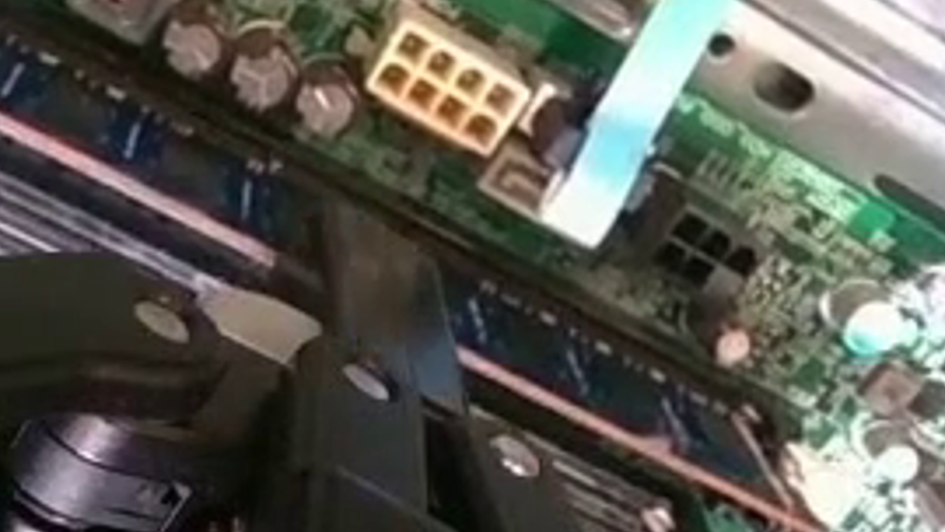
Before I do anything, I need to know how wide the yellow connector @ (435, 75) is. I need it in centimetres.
Maybe 1.2 centimeters.

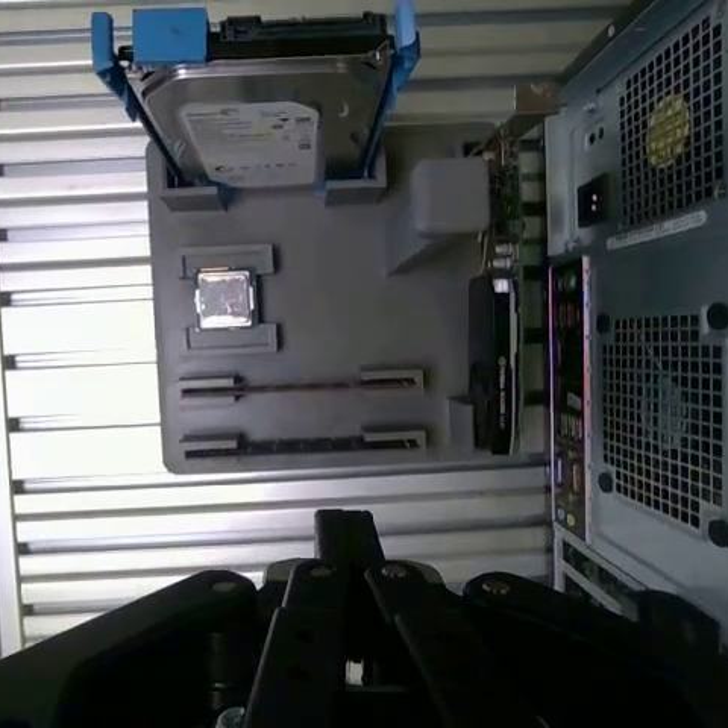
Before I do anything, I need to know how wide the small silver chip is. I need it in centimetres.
Maybe 3.3 centimeters.

